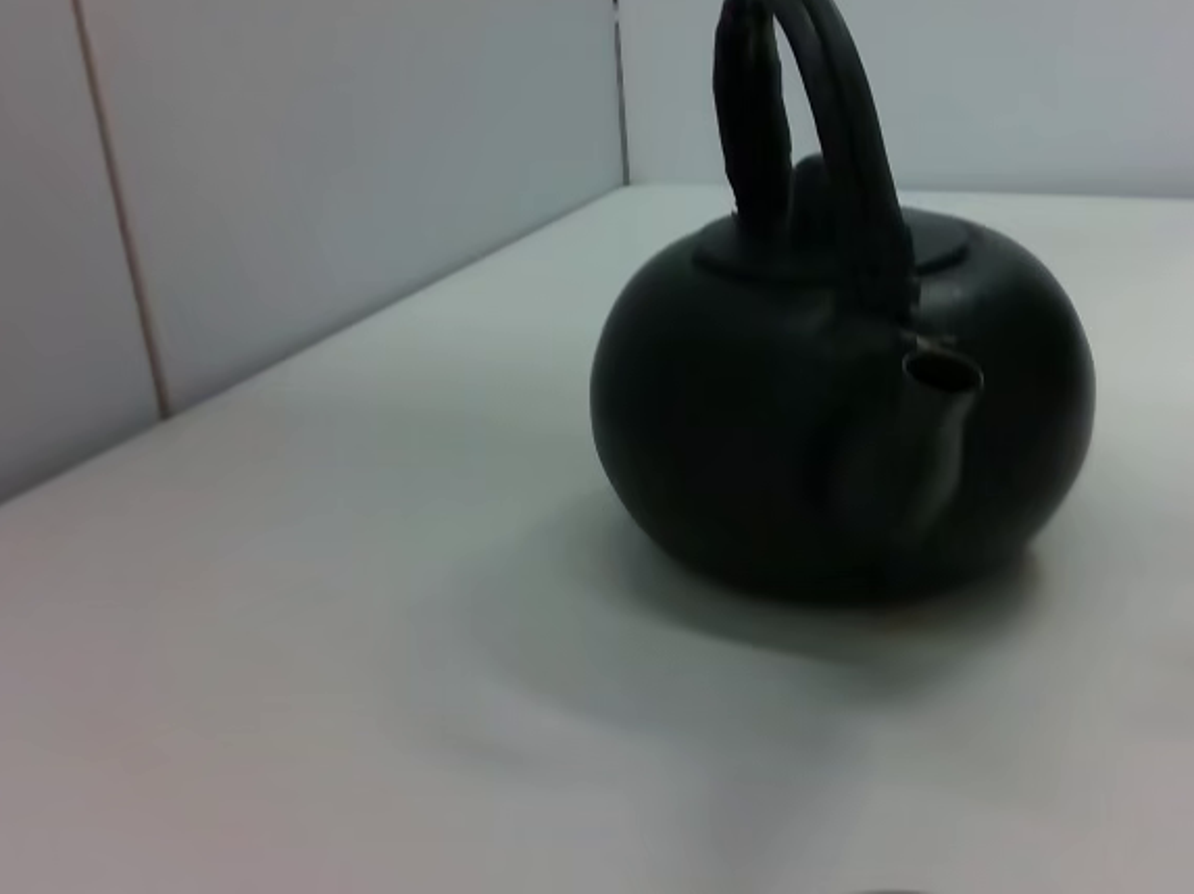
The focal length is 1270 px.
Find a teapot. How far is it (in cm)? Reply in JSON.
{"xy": [849, 417], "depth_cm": 28.8}
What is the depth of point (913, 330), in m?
0.295
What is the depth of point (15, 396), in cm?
44.3
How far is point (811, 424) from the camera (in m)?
0.294
